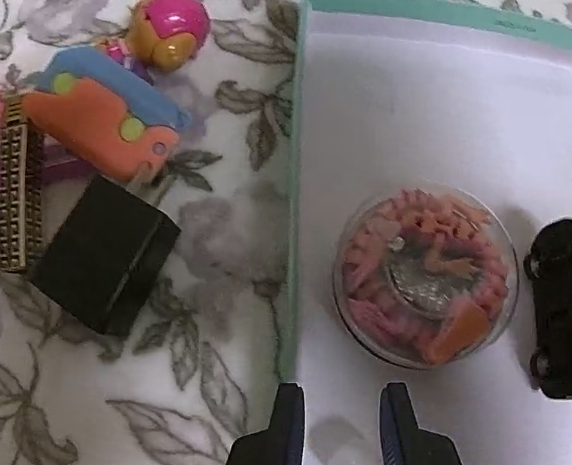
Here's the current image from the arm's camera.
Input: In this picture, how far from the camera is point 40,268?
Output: 16.3 centimeters
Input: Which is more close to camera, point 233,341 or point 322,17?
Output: Point 233,341
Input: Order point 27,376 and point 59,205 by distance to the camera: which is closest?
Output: Point 27,376
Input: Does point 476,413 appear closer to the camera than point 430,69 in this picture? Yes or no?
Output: Yes
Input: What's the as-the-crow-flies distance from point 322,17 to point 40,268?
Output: 17.7 centimeters
